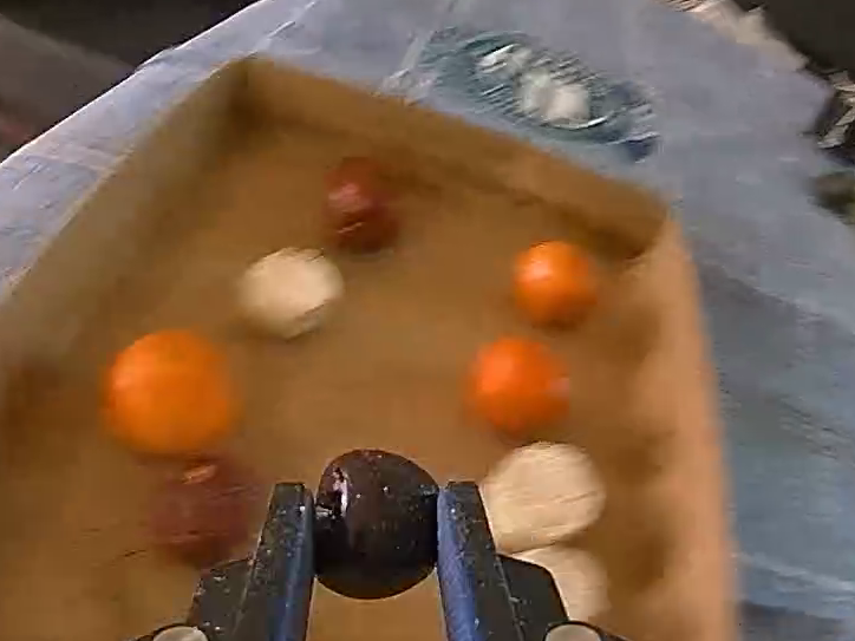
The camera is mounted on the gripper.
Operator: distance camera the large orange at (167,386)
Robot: 18.6 cm
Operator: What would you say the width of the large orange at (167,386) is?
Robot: 3.6 cm
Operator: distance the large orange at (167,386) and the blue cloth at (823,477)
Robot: 27.0 cm
